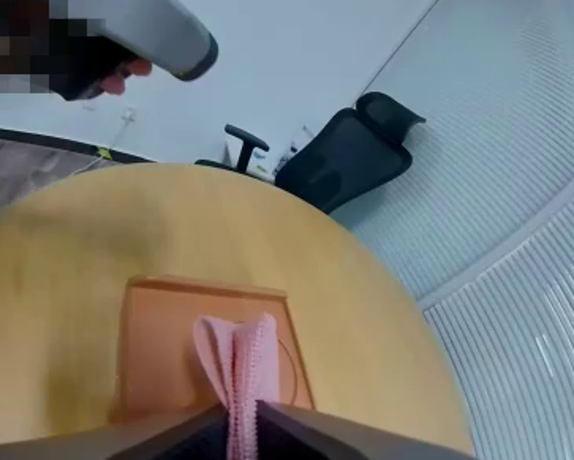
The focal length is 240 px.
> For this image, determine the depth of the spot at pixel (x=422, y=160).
It's 98.0 cm away.
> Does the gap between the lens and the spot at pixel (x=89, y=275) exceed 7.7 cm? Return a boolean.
True
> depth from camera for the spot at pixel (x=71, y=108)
The camera is 113.7 cm from the spot at pixel (x=71, y=108).
